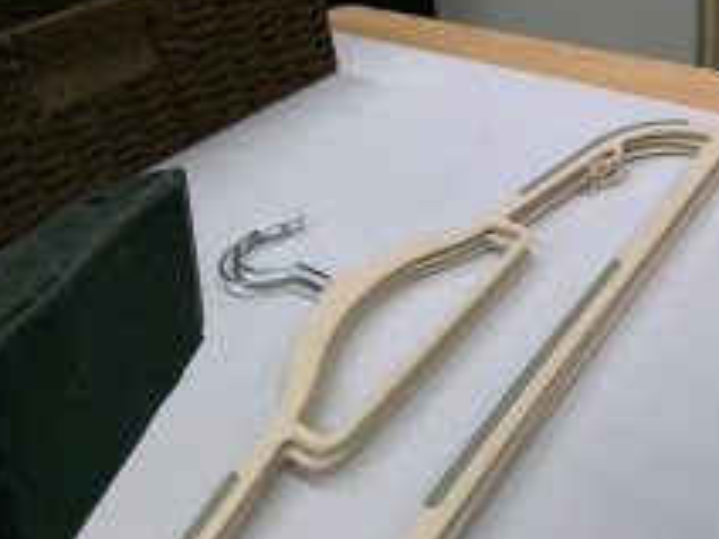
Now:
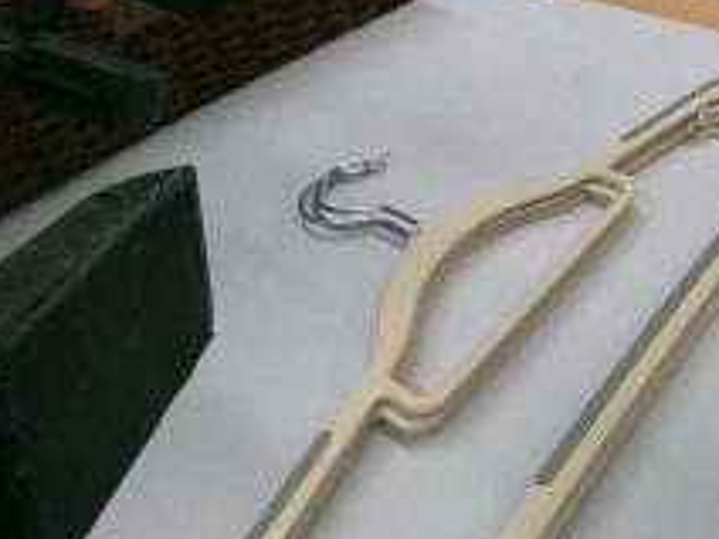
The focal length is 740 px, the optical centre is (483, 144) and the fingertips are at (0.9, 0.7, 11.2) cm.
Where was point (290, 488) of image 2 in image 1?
[198, 527]
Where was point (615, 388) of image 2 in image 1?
[501, 416]
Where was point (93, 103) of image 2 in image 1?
[19, 178]
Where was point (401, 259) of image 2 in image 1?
[313, 311]
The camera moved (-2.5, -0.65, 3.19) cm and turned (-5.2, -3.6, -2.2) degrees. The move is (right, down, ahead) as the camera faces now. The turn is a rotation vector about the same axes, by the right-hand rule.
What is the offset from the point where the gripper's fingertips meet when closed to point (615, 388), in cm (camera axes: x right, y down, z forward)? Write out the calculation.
Match in image 1: (501, 416)
Lens distortion: small
Corrected for the turn = (501, 416) rotated by (5.2, 3.6, 2.2) degrees = (538, 344)
Disparity in x = 538 - 615 = -77 px
Pixels from centre = 538 - 483 = 55 px
Depth = (focal length * move right - pixels from centre * move ahead) / disparity = (740 * (-2.5) - 55 * 3.19) / (-77) = (-1850 - 175.45) / (-77) = -2025.45 / (-77) = 26.3 cm
Right of the camera = (x - centre x) * depth / focal length = (615 - 483) * 26.3 / 740 = 4.7 cm
Down from the camera = (y - centre y) * depth / focal length = (388 - 144) * 26.3 / 740 = 8.7 cm
Offset = (right, down, depth) - fingertips = (4.7, 8.7, 26.3) - (0.9, 0.7, 11.2) = (3.8, 8.0, 15.1) cm
Would closing now pinch that exact spot? no
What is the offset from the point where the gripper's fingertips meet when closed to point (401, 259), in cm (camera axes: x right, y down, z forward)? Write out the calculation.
Match in image 1: (313, 311)
Lens distortion: small
Corrected for the turn = (313, 311) rotated by (5.2, 3.6, 2.2) degrees = (359, 234)
Disparity in x = 359 - 401 = -42 px
Pixels from centre = 359 - 483 = -124 px
Depth = (focal length * move right - pixels from centre * move ahead) / disparity = (740 * (-2.5) - (-124) * 3.19) / (-42) = (-1850 - (-395.56)) / (-42) = -1454.44 / (-42) = 34.6 cm
Right of the camera = (x - centre x) * depth / focal length = (401 - 483) * 34.6 / 740 = -3.8 cm
Down from the camera = (y - centre y) * depth / focal length = (259 - 144) * 34.6 / 740 = 5.4 cm
Offset = (right, down, depth) - fingertips = (-3.8, 5.4, 34.6) - (0.9, 0.7, 11.2) = (-4.7, 4.7, 23.4) cm
Would closing now pinch that exact spot? no
